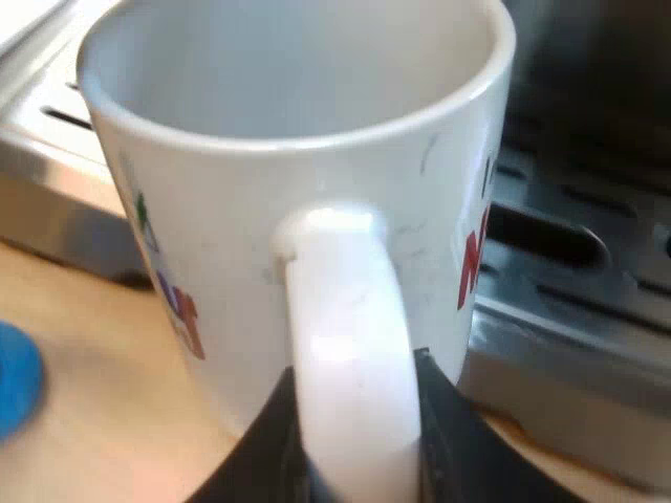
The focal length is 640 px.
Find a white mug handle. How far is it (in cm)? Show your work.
Position in the image: (351, 356)
Edges: (294, 365), (411, 349)
Size in the image = √((411 − 294)² + (365 − 349)²) = 118 px
Actual size ≈ 1.7 cm
Distance = focal length × actual size / size in the image = 640 × 1.7 / 118 = 9.2 cm
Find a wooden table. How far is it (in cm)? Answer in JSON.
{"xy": [94, 430], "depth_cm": 23.4}
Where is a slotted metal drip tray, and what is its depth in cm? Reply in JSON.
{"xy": [566, 272], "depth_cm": 22.2}
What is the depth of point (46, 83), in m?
0.247
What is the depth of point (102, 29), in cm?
13.2
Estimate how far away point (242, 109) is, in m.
0.171
